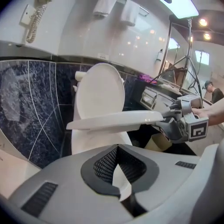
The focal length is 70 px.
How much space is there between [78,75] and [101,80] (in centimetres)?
21.1

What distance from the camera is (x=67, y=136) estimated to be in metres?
0.79

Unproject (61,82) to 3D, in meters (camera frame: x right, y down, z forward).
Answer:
(-0.473, -0.274, 0.505)

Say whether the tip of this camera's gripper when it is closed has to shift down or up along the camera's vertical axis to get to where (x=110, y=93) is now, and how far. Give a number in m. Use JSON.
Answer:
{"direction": "up", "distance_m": 0.186}

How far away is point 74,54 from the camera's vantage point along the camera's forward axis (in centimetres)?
41.4

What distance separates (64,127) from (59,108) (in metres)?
0.29

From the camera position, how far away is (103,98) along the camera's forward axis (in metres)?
0.48

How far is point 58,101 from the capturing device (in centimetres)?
59.2

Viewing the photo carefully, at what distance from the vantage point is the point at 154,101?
1.587 ft

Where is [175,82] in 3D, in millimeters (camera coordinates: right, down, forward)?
(855, -410, 630)

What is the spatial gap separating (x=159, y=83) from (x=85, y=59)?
93.4 cm

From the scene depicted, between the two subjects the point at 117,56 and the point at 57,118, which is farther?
the point at 57,118

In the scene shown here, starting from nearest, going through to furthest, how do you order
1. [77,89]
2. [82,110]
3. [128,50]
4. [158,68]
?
[77,89], [82,110], [128,50], [158,68]

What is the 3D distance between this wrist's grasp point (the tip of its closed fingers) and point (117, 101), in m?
0.42

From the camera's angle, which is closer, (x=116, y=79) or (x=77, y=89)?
(x=77, y=89)

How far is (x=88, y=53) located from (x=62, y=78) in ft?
1.04

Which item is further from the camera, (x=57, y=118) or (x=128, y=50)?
(x=57, y=118)

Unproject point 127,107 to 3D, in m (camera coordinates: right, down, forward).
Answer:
(0.217, -0.063, 0.884)

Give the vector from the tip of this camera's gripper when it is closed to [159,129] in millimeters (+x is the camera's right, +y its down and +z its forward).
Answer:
(145, 9, 80)

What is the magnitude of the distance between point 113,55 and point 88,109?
53.4cm

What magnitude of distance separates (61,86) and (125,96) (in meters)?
0.70

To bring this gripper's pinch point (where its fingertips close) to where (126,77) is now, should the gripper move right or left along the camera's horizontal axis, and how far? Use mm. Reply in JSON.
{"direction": "right", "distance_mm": 140}

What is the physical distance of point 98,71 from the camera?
39.8cm

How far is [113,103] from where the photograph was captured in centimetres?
50.8

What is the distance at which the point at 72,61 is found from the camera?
439 millimetres

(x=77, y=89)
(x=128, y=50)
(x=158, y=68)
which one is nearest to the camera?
(x=77, y=89)

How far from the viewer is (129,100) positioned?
0.83 metres
